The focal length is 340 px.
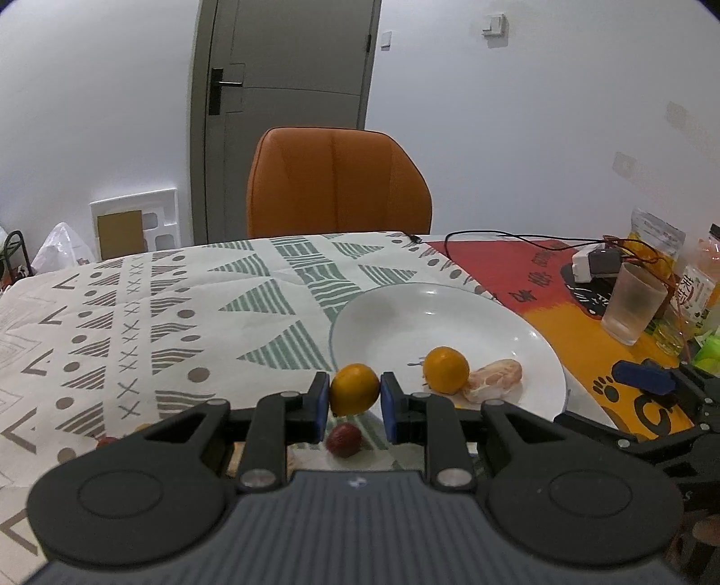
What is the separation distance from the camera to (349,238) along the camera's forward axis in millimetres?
530

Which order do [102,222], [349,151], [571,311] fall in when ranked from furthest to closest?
[102,222], [349,151], [571,311]

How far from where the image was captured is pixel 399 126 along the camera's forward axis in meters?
1.380

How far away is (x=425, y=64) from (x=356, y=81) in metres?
0.488

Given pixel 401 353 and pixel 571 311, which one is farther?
pixel 571 311

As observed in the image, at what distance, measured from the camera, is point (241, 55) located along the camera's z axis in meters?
1.180

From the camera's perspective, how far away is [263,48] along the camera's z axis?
3.943 ft

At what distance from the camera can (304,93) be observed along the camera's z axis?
1416mm

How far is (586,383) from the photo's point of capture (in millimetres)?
304

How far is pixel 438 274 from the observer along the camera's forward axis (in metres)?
0.448

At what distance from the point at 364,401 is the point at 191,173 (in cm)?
162.0

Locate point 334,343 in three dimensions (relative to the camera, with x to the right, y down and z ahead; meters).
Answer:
(-0.018, 0.033, 0.255)

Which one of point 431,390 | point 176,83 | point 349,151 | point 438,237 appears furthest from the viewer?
point 176,83

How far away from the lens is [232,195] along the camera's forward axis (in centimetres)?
153.5

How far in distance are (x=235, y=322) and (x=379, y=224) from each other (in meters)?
0.603

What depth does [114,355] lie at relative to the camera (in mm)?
246

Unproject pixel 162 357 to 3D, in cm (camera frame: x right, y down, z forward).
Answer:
(-16.9, 5.0, 25.3)

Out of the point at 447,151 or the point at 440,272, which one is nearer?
the point at 440,272

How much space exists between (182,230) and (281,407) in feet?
5.543

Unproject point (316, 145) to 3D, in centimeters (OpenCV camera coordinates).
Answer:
(-9.7, -36.4, 72.7)

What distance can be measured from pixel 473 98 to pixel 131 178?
151.6 centimetres

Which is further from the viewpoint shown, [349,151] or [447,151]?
[447,151]

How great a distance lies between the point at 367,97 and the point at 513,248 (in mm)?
1367
